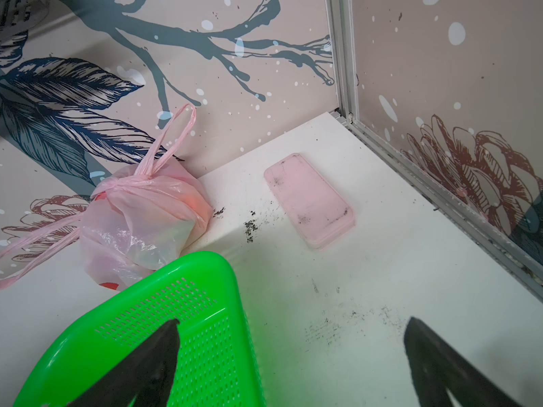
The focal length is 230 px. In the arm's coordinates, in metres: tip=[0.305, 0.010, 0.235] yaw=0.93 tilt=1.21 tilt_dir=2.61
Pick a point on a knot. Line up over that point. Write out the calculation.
Knot: pixel (120, 185)
Going straight down, the gripper lands at: (349, 384)
Error right in the picture ≈ -0.329 m
Error up in the picture ≈ 0.256 m
Picture right, in the arm's axes = (cos(yaw), sin(yaw)) = (cos(0.93), sin(0.93)) = (0.598, 0.802)
Picture up, in the arm's axes = (-sin(yaw), cos(yaw)) = (-0.802, 0.598)
Move = error right × picture right + error up × picture up = -0.329 × (0.598, 0.802) + 0.256 × (-0.802, 0.598) = (-0.402, -0.111) m
Target = tip + move = (0.305, 0.010) + (-0.402, -0.111) = (-0.097, -0.101) m
Distance to move = √((-0.402)² + (-0.111)²) = 0.417 m
Lined up before moving (within 0.02 m)? 0.417 ≥ 0.02, so no
